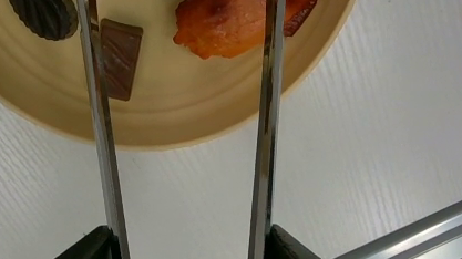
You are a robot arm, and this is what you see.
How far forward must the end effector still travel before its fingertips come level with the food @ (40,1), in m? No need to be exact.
roughly 0.11 m

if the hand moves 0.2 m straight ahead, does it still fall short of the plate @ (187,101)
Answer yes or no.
no

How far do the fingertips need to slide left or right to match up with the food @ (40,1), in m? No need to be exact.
left: 0.07 m

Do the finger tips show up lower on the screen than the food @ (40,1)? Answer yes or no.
yes

